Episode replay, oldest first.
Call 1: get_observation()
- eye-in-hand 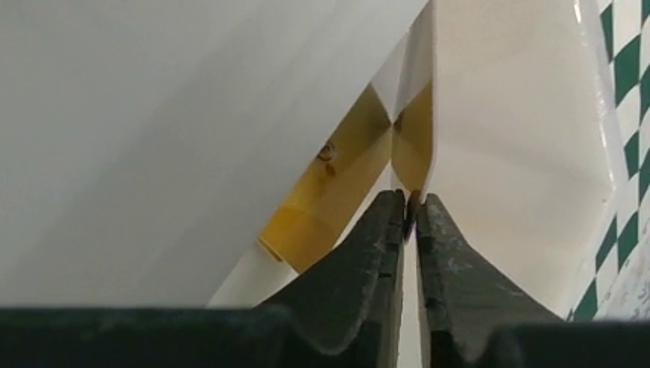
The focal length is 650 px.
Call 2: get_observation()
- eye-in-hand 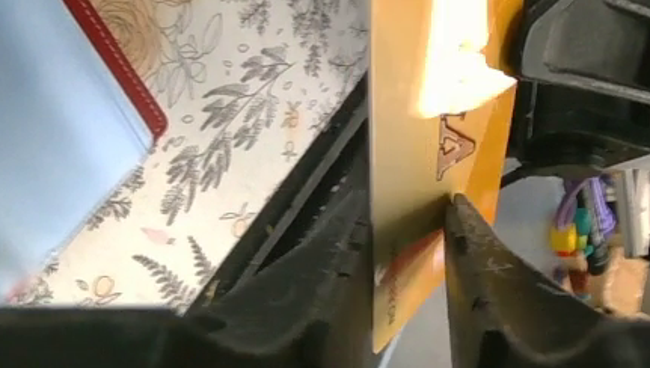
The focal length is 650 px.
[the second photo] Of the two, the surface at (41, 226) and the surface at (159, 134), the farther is the surface at (159, 134).
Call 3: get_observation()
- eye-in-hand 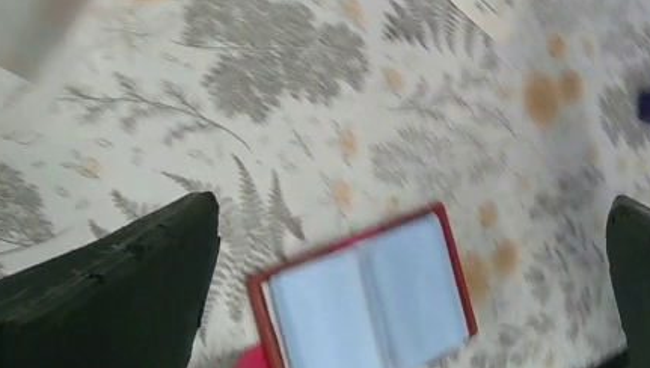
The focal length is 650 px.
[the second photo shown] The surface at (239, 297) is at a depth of 8.9cm.
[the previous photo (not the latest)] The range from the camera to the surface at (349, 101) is 38.1cm.
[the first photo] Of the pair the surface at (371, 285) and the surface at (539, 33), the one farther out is the surface at (539, 33).
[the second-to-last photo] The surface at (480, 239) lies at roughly 11.0cm from the camera.
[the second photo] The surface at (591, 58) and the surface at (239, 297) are 11.3cm apart.
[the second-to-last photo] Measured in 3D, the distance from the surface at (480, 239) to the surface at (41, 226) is 15.2cm.
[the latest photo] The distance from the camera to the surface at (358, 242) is 44.5cm.
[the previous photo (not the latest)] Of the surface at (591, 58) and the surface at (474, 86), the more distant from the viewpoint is the surface at (591, 58).
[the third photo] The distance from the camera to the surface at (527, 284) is 51.8cm.
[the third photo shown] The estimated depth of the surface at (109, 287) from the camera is 10.3cm.
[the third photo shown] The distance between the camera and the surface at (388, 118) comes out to 46.3cm.
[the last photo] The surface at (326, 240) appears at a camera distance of 43.6cm.
